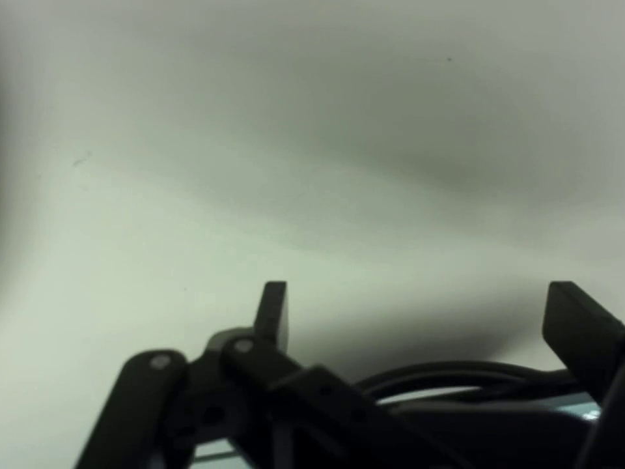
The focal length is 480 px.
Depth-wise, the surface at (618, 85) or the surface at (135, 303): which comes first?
The surface at (618, 85).
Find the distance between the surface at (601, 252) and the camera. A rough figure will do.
About 198 millimetres.
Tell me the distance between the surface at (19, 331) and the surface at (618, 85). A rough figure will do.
About 270 millimetres.
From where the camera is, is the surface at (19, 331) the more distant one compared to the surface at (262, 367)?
Yes.
